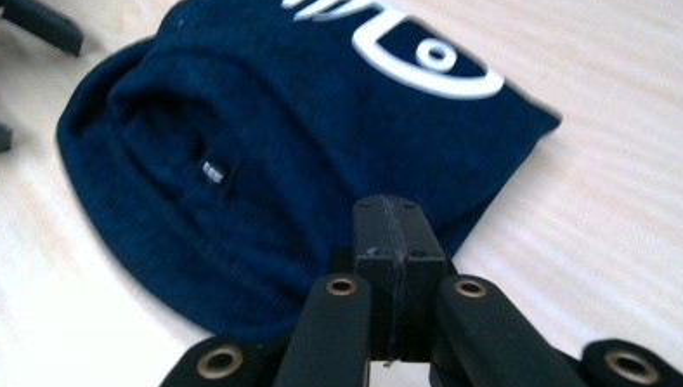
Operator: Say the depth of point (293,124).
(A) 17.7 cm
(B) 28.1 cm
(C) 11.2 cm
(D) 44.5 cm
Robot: (A) 17.7 cm
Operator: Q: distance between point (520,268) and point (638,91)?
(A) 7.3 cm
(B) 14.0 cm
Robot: (B) 14.0 cm
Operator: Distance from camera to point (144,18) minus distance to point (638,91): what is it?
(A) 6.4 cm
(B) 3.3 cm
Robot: (A) 6.4 cm
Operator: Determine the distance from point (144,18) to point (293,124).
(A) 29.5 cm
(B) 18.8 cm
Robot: (B) 18.8 cm
